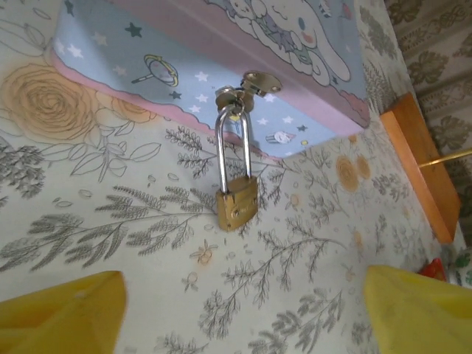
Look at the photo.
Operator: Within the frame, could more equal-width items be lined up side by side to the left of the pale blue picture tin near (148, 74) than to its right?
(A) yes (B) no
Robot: B
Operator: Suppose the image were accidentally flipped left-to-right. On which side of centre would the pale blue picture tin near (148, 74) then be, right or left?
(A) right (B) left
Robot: A
